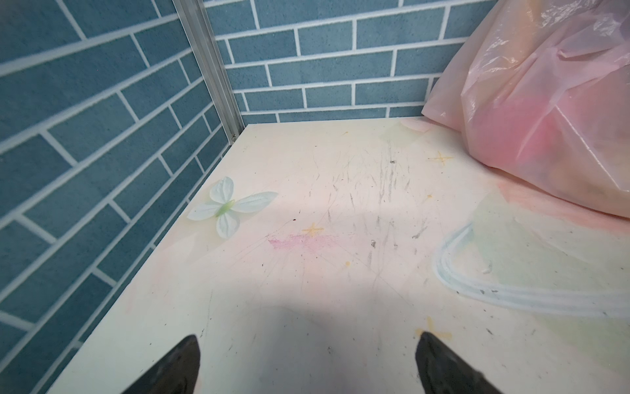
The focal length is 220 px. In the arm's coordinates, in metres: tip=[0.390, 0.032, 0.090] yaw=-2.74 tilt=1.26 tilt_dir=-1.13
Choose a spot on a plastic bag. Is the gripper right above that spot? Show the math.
Plastic bag: pixel (532, 88)
Where the gripper would land: (318, 387)
Error right in the picture ≈ 0.216 m
Error up in the picture ≈ 0.192 m
Picture right, in the arm's axes = (cos(yaw), sin(yaw)) = (cos(-2.74), sin(-2.74)) = (-0.920, -0.391)
Picture up, in the arm's axes = (-sin(yaw), cos(yaw)) = (0.391, -0.920)
Move = error right × picture right + error up × picture up = 0.216 × (-0.920, -0.391) + 0.192 × (0.391, -0.920) = (-0.124, -0.261) m
Target = tip + move = (0.390, 0.032) + (-0.124, -0.261) = (0.266, -0.229) m
Length of the move = √((-0.124)² + (-0.261)²) = 0.289 m
Lined up (within 0.02 m)? 0.289 ≥ 0.02, so no
